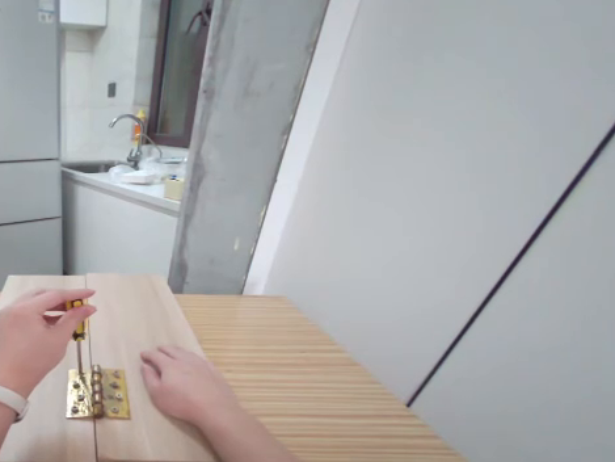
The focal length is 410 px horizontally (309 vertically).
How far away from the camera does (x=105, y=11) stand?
2.151 metres

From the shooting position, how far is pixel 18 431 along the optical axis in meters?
0.329

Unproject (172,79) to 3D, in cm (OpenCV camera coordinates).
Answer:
(-62.5, -102.9, 221.9)

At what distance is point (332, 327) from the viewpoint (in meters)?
1.148

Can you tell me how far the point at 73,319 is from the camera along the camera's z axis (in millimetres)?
358

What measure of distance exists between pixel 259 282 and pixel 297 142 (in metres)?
0.383

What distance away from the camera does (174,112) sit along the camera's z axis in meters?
2.340

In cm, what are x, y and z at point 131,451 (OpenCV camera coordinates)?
(-14.6, 29.3, 36.2)

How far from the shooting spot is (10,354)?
0.286 metres

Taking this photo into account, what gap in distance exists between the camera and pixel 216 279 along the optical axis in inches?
40.85

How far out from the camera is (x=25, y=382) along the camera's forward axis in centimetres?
28.3

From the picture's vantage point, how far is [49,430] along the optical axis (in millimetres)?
345

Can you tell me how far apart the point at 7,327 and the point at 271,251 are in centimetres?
71.0

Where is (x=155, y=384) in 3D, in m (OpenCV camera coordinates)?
(-0.149, 0.235, 0.451)

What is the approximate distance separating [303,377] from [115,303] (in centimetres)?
32.9
